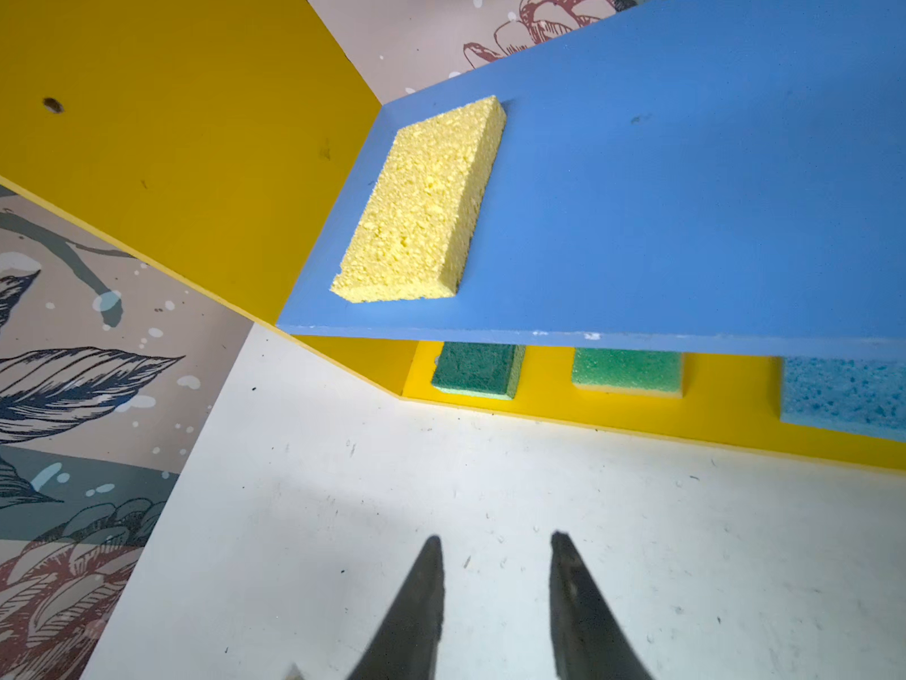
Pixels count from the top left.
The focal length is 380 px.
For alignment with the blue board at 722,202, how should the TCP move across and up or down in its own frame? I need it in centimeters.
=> 8.3 centimeters right; 6.6 centimeters up
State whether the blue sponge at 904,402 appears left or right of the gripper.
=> right
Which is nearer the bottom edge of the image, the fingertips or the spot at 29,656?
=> the spot at 29,656
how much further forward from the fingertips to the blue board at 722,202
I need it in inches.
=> 3.4 inches
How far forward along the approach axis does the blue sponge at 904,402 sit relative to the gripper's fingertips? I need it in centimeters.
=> 9.2 centimeters
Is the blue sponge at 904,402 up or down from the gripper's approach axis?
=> down
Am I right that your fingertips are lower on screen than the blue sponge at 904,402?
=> yes
